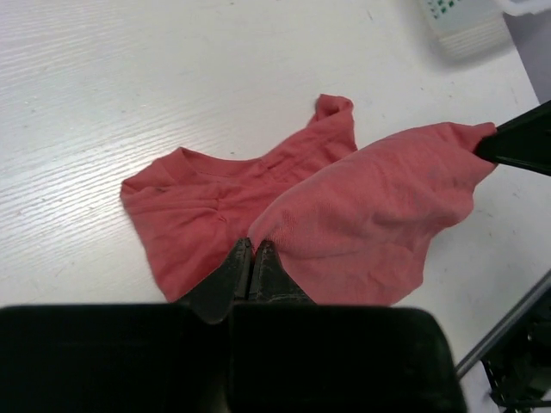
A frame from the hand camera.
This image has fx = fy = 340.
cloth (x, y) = x=370, y=215
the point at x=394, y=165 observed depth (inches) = 7.5
